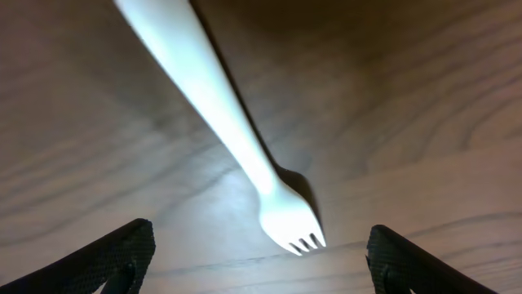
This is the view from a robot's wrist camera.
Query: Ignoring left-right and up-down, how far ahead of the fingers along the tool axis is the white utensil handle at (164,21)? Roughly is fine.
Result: 3 centimeters
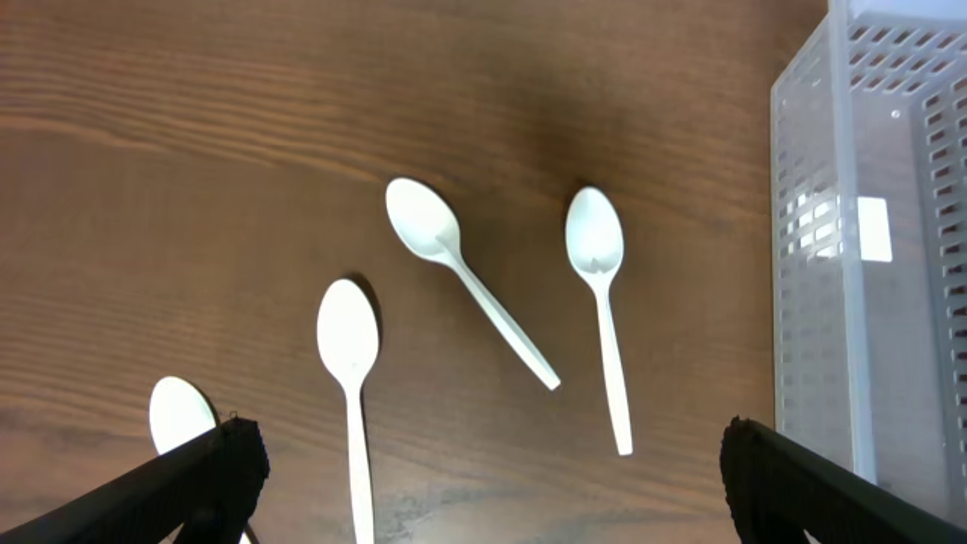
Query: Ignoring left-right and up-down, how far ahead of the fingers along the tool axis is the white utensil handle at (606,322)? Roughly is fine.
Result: 20 centimeters
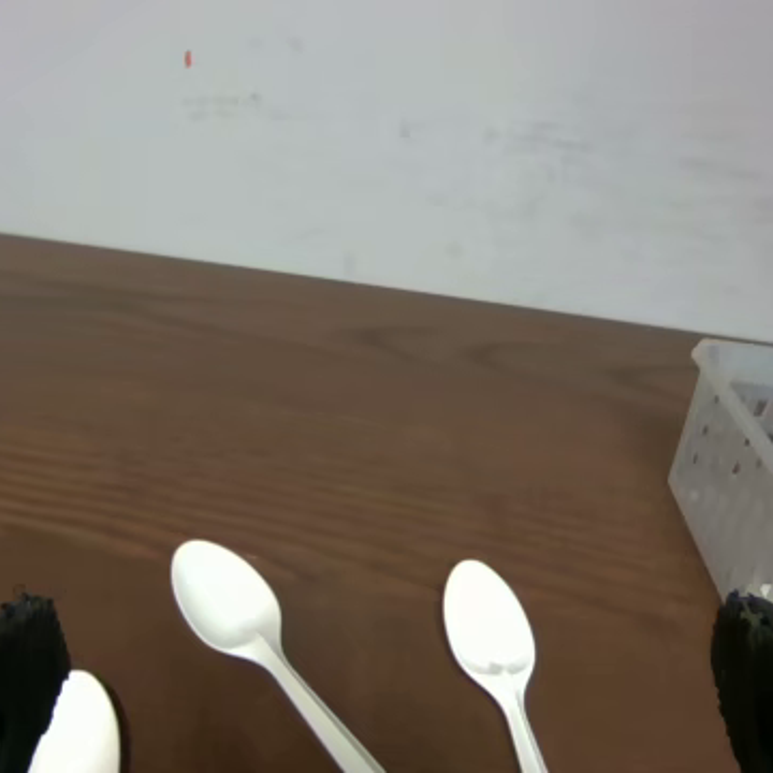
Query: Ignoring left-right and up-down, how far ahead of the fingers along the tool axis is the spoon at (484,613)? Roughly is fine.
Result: 16 centimeters
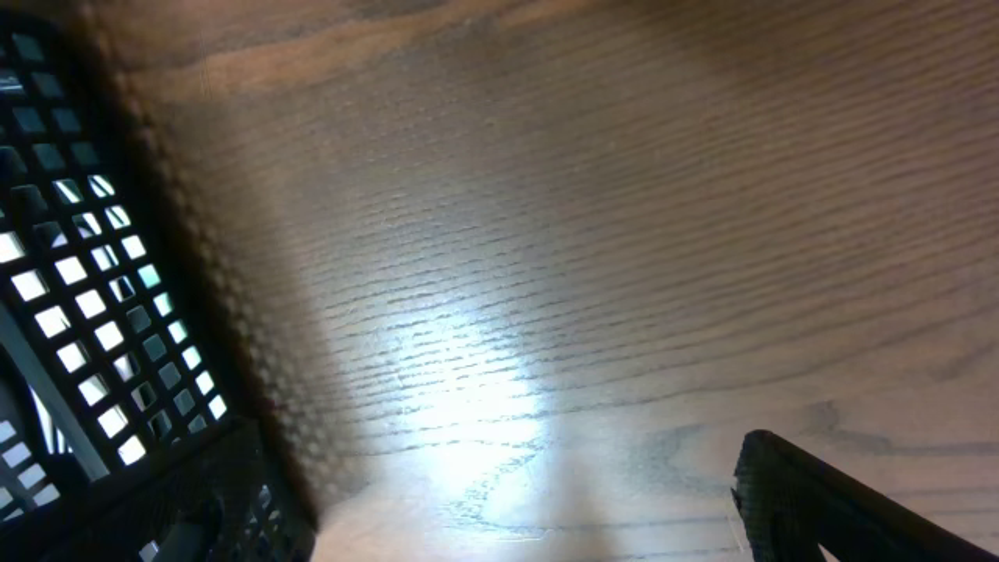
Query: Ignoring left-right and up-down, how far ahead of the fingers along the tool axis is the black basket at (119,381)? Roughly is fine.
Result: 7 centimeters
